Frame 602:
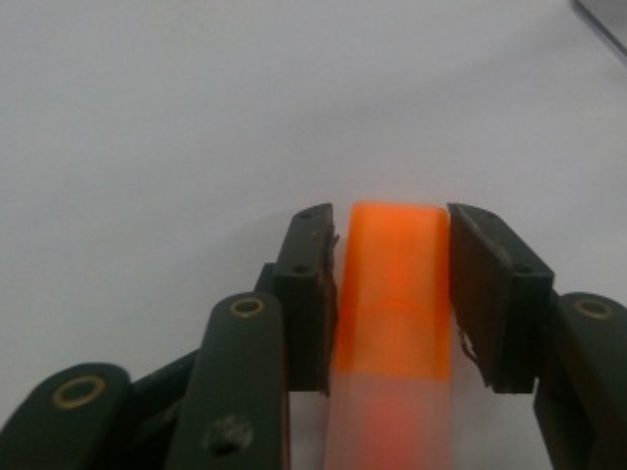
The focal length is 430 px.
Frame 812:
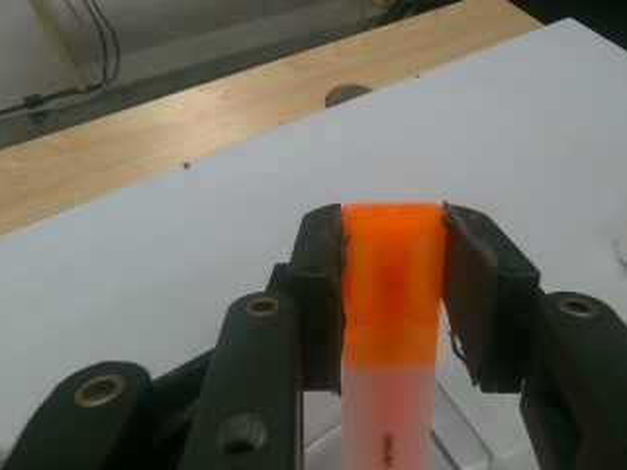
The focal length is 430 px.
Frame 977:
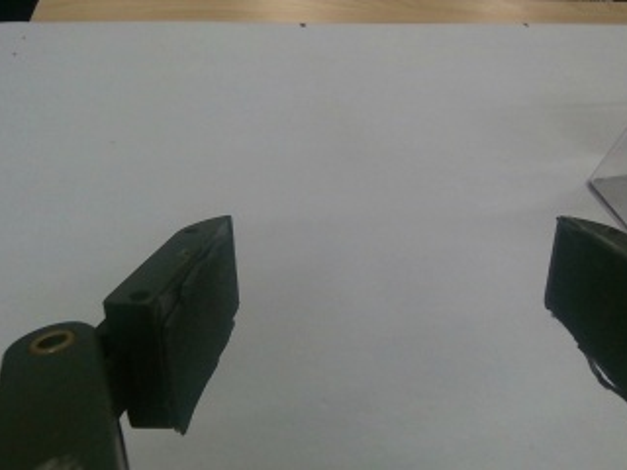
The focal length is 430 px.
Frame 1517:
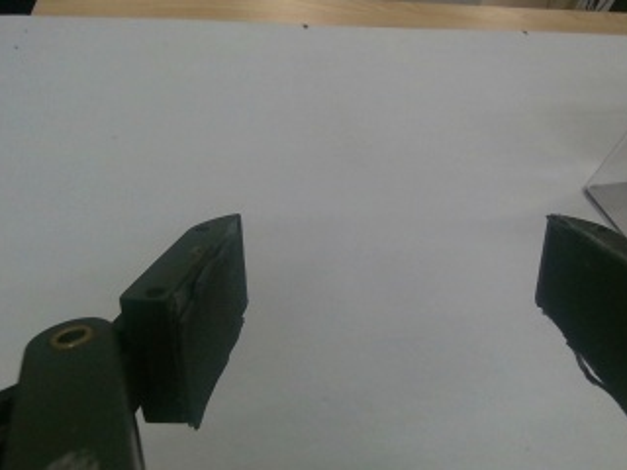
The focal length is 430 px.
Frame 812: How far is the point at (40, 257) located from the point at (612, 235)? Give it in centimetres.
35.0 centimeters.

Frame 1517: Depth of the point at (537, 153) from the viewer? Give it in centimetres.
25.5 centimeters.

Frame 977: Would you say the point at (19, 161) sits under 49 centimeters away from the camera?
Yes.

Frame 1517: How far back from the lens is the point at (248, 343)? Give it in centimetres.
16.3 centimeters.

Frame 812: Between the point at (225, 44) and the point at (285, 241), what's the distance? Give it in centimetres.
152.1 centimeters.

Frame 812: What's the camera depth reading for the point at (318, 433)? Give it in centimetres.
19.5 centimeters.

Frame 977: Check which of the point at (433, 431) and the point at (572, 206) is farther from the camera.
The point at (572, 206).

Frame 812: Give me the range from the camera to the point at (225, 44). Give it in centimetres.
157.7 centimeters.

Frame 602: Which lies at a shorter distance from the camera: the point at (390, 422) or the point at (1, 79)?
The point at (390, 422).

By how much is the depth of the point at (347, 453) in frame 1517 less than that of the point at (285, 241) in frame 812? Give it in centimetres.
12.0 centimeters.

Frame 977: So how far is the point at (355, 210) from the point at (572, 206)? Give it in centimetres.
12.1 centimeters.

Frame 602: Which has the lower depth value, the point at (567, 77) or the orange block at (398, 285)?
The orange block at (398, 285).

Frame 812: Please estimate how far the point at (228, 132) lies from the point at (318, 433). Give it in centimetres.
23.9 centimeters.

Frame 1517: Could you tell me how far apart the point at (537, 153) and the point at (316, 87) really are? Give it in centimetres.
14.7 centimeters.

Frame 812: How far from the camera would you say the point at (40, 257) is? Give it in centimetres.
25.7 centimeters.

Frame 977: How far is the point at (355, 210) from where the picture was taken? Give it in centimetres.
20.9 centimeters.

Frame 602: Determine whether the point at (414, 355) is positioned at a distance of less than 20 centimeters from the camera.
Yes.

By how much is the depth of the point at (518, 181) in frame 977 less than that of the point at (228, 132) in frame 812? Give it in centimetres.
11.4 centimeters.

